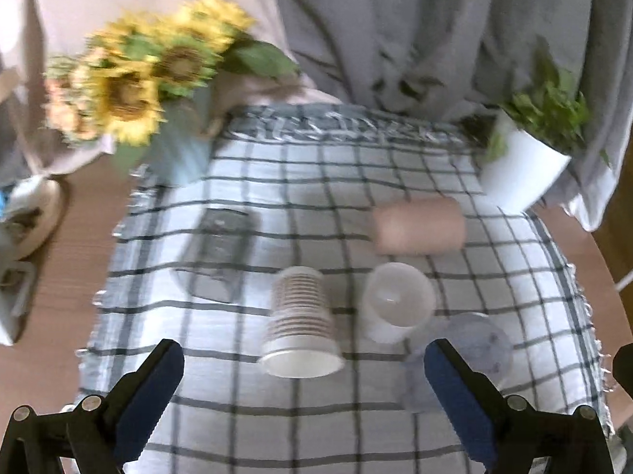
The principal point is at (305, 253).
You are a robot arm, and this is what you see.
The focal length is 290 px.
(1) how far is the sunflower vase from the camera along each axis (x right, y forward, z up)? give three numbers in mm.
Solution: (-144, 215, 156)
